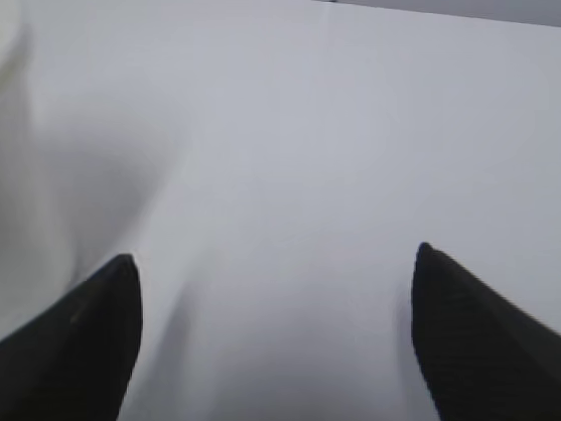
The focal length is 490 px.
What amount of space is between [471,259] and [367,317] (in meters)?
0.047

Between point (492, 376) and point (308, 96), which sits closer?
point (492, 376)

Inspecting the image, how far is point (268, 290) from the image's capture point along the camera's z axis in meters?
0.167

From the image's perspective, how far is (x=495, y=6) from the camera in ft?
1.305

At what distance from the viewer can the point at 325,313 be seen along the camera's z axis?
16.1 centimetres

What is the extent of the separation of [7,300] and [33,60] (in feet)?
0.558

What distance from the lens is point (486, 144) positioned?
22.5 centimetres

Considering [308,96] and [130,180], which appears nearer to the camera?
[130,180]

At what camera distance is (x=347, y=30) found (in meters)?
0.302

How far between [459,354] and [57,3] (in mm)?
325

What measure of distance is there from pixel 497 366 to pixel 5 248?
119 millimetres

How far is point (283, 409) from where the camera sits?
14.0 cm

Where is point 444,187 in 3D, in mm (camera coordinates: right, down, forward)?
(68, -9, 204)

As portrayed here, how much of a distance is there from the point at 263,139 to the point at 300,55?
0.263 feet

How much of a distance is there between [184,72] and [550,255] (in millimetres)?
192

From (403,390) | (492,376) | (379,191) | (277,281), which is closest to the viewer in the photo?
(492,376)

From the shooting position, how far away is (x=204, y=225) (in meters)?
0.186

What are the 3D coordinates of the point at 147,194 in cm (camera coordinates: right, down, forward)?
(-5.3, -0.6, 19.6)

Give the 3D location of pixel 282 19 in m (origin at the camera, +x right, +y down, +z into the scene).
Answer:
(0.001, -0.122, 0.310)

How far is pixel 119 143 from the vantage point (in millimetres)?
218

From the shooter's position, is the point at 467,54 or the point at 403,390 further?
the point at 467,54

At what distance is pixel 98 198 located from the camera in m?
0.194

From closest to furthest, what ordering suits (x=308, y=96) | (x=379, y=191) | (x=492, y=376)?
(x=492, y=376)
(x=379, y=191)
(x=308, y=96)
